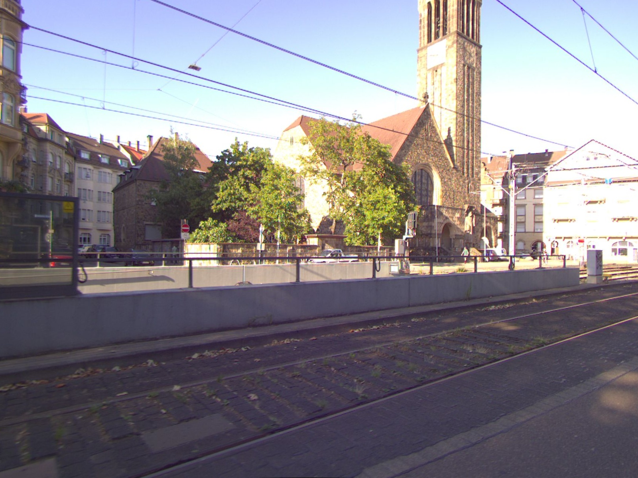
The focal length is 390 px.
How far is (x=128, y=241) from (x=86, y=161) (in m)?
30.1

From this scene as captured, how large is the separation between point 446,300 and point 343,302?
2.78 meters

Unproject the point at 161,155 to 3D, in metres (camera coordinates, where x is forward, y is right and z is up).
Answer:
(46.35, -18.76, 9.58)

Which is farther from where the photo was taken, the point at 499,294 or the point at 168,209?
the point at 168,209

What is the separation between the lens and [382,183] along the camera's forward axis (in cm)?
3792

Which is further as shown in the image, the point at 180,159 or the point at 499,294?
the point at 180,159

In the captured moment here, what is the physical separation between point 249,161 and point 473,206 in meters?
38.4

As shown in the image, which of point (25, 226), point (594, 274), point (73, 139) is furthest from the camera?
point (73, 139)

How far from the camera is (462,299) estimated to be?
9287 mm

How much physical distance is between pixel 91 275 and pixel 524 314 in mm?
11770

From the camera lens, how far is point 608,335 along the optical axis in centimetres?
635

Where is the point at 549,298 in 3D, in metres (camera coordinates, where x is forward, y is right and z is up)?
(10.58, 6.12, -1.52)

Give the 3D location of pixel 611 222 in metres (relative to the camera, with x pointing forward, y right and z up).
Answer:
(81.26, 59.24, 3.32)

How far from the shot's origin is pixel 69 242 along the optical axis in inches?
186

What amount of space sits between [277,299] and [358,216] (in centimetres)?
3244

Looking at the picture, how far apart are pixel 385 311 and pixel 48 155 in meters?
67.7

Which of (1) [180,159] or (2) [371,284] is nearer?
(2) [371,284]

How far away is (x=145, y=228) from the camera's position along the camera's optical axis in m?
47.6

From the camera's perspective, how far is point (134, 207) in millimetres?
46547

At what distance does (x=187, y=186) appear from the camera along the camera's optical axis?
1697 inches

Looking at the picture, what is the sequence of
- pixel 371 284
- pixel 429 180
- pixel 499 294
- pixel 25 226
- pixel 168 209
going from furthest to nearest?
1. pixel 429 180
2. pixel 168 209
3. pixel 499 294
4. pixel 371 284
5. pixel 25 226

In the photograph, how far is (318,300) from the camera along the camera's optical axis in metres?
7.33

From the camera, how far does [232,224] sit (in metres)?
35.8
